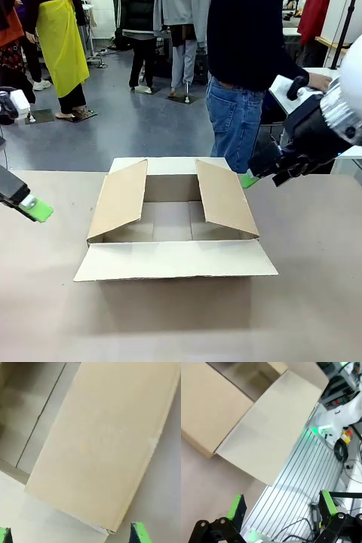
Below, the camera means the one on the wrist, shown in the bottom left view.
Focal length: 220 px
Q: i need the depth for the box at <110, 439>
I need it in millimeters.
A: 259 millimeters
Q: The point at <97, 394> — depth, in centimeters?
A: 26.0 centimeters
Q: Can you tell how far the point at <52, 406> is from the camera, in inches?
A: 16.7 inches
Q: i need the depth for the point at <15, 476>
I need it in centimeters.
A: 33.3 centimeters
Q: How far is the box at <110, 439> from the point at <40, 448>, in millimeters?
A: 195 millimeters
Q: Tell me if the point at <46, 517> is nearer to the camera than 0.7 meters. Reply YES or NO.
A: YES
